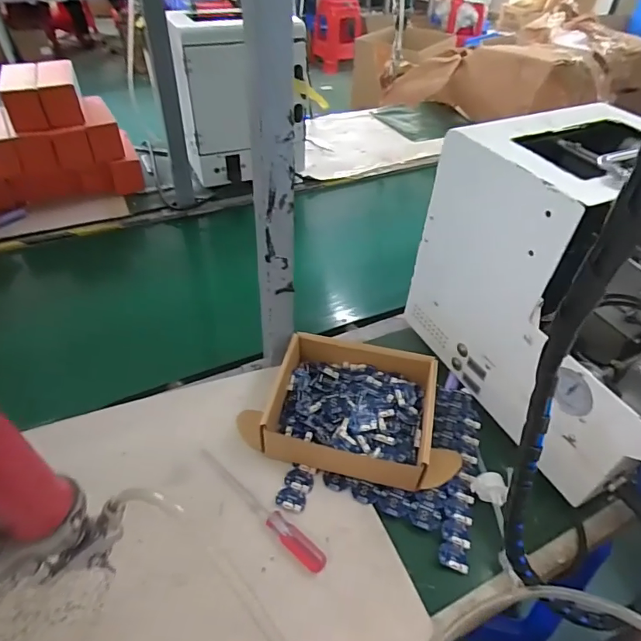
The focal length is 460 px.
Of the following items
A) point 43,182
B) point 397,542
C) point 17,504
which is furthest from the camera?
point 43,182

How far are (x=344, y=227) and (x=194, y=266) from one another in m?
0.46

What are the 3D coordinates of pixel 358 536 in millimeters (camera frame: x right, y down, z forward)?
(36, 204, 432)

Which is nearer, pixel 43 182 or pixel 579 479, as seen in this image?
pixel 579 479

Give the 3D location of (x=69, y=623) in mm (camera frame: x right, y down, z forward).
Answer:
(-204, 246, 372)

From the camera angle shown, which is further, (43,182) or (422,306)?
(43,182)

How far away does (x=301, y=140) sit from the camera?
0.89 m

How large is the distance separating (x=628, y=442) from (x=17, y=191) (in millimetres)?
995

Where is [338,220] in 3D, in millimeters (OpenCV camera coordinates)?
(50, -274, 1257)

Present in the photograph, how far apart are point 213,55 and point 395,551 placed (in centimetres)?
81.5

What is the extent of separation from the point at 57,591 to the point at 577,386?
478mm

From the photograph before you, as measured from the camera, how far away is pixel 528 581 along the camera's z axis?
14.14 inches

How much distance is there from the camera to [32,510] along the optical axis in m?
0.23

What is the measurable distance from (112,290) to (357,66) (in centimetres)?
223.8

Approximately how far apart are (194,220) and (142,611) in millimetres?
690

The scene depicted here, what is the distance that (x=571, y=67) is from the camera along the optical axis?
3.186 feet

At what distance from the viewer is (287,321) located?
1.714 ft

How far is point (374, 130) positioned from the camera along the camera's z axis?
118.2cm

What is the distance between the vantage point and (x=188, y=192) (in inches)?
34.04

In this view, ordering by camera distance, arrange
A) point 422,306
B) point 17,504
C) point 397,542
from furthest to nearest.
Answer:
point 422,306 → point 397,542 → point 17,504

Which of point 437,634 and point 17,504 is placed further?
point 437,634

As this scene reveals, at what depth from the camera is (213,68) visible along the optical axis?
2.652 feet

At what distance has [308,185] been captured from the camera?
95.9 cm
